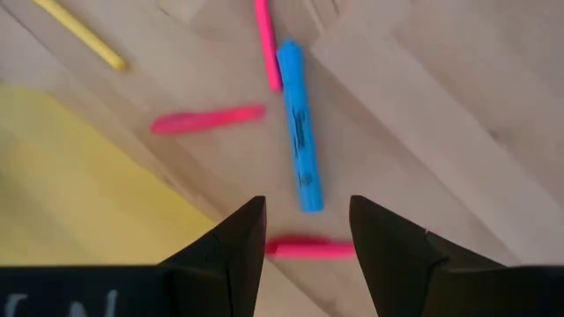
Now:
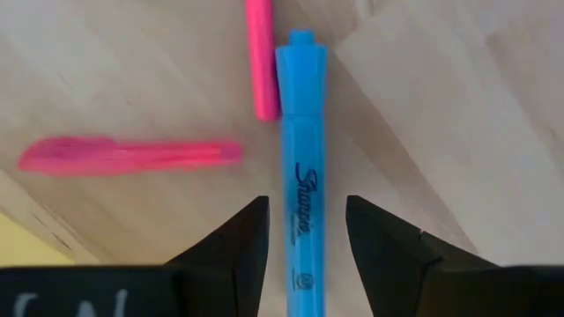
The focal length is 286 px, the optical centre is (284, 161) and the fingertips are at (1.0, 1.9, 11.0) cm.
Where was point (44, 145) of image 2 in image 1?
[160, 120]
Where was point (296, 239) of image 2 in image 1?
[298, 153]
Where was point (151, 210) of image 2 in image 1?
[215, 153]
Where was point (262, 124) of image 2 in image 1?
[274, 94]
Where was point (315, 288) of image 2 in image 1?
[314, 182]
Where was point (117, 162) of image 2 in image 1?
[197, 123]
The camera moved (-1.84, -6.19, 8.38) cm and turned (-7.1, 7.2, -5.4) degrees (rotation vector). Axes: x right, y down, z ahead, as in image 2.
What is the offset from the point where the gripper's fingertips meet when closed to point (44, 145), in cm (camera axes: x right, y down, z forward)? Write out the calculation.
Same point in image 1: (160, 120)
Lens distortion: small
Without the rotation = (160, 120) rotated by (7.1, -7.2, 5.4) degrees = (117, 64)
Shift in y = 64 − 145 = -81 px
Pixels from centre = 64 − 161 = -97 px
Depth = (focal length × move down − pixels from centre × move ahead) ÷ shift = (286 × (-6.19) − (-97) × 8.38) ÷ (-81) = (-1770.34 − (-812.86)) ÷ (-81) = -957.48 ÷ (-81) = 11.8 cm
Right of the camera = (x − centre x) × depth ÷ focal length = (44 − 284) × 11.8 ÷ 286 = -9.9 cm
Down from the camera = (y − centre y) × depth ÷ focal length = (145 − 161) × 11.8 ÷ 286 = -0.7 cm
Offset = (right, down, depth) − fingertips = (-9.9, -0.7, 11.8) − (1.0, 1.9, 11.0) = (-10.9, -2.6, 0.8) cm
Would the fingertips close on that exact spot? no
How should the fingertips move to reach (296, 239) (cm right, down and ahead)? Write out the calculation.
Same point in image 1: (298, 153)
Lens distortion: small
Without the rotation = (298, 153) rotated by (7.1, -7.2, 5.4) degrees = (264, 117)
Shift in y = 117 − 239 = -122 px
Pixels from centre = 117 − 161 = -44 px
Depth = (focal length × move down − pixels from centre × move ahead) ÷ shift = (286 × (-6.19) − (-44) × 8.38) ÷ (-122) = (-1770.34 − (-368.72)) ÷ (-122) = -1401.62 ÷ (-122) = 11.5 cm
Right of the camera = (x − centre x) × depth ÷ focal length = (296 − 284) × 11.5 ÷ 286 = 0.5 cm
Down from the camera = (y − centre y) × depth ÷ focal length = (239 − 161) × 11.5 ÷ 286 = 3.1 cm
Offset = (right, down, depth) − fingertips = (0.5, 3.1, 11.5) − (1.0, 1.9, 11.0) = (-0.5, 1.2, 0.5) cm
Would the fingertips close on that exact spot? maybe
